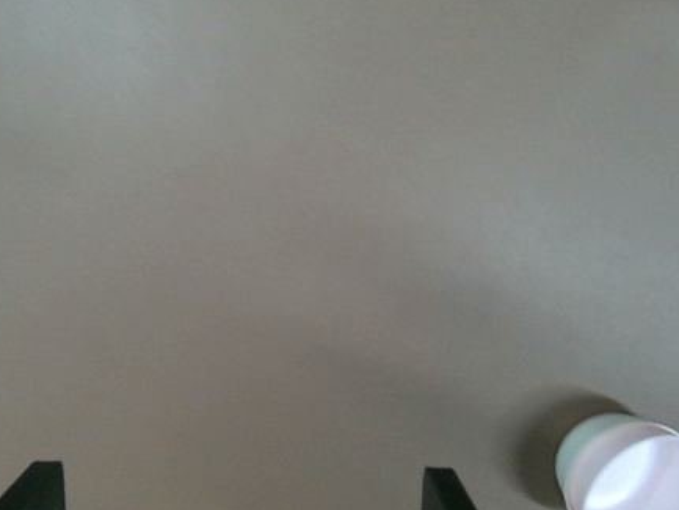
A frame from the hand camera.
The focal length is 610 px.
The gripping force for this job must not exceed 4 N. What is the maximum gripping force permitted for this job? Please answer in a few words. 4 N
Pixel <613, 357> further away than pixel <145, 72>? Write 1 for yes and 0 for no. 1
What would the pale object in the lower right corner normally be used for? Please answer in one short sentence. It appears to be a cup or similar small vessel, which is normally used to hold drinks or other contents.
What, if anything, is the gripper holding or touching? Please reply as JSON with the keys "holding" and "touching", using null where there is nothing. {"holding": null, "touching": null}
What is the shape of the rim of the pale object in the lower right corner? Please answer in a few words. Round
